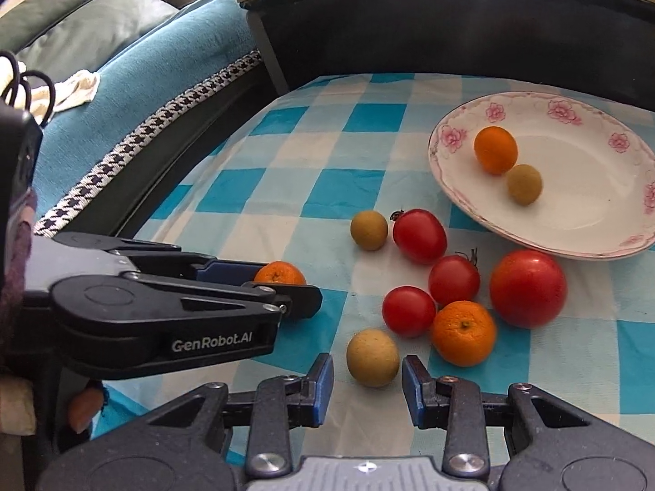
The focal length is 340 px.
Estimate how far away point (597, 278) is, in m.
0.175
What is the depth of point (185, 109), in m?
0.343
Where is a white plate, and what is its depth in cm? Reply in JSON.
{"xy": [604, 202], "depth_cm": 19.3}
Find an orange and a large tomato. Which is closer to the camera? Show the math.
Orange: at (463, 329), depth ≈ 15.7 cm
Large tomato: at (420, 235), depth ≈ 19.6 cm
Compare the depths: 15.7 < 19.6
Answer: orange
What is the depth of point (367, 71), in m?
0.370
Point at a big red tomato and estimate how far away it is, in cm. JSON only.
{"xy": [528, 289], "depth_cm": 14.9}
